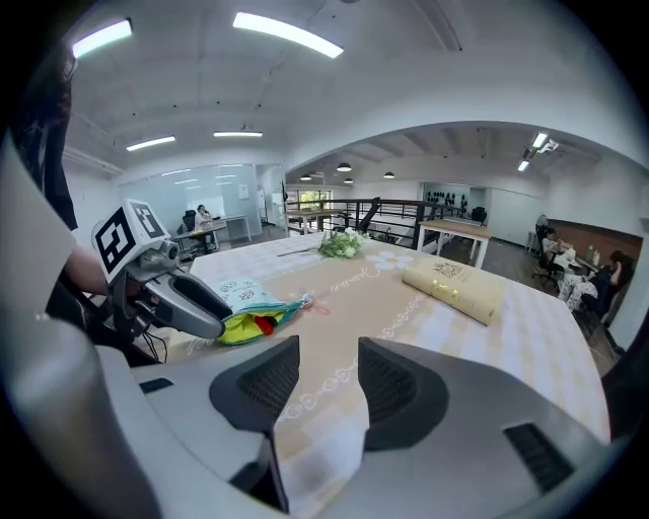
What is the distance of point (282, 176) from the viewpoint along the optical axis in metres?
4.84

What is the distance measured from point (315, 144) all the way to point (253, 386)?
4.62 meters

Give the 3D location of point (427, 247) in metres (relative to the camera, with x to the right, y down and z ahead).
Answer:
(2.010, -0.306, 2.783)

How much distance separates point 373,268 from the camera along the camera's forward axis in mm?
452

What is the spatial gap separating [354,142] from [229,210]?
4.05m

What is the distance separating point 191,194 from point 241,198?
1569mm

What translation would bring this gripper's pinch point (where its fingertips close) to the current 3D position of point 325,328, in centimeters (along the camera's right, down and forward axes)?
(0.2, 5.4, 13.0)

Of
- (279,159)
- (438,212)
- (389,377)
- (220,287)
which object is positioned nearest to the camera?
(389,377)

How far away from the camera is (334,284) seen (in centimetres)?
37.0

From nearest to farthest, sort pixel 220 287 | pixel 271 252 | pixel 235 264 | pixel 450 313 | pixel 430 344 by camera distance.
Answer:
1. pixel 430 344
2. pixel 450 313
3. pixel 220 287
4. pixel 235 264
5. pixel 271 252

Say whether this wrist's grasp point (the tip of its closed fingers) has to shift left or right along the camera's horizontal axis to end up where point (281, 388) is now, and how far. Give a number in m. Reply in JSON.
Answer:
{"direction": "left", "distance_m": 0.023}

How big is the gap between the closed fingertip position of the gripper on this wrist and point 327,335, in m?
0.13

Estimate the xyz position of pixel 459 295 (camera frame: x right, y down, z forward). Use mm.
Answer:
(255, 63, 240)

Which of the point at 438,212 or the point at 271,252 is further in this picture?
the point at 438,212

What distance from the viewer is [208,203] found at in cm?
374.6

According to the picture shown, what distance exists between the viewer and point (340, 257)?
53.8 centimetres

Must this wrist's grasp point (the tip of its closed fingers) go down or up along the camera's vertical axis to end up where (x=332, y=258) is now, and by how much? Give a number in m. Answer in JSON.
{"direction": "up", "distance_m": 0.066}

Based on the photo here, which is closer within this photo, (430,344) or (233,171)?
(430,344)

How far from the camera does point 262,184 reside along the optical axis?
519.4cm

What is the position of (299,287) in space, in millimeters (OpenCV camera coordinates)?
(-68, 58, 359)

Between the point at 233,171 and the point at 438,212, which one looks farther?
the point at 233,171

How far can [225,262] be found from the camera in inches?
20.71

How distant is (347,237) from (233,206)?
511.6 cm

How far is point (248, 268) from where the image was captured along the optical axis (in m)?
0.47

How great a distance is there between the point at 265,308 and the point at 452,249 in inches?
164.76

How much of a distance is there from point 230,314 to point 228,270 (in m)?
0.33

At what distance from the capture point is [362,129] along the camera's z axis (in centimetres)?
236.3
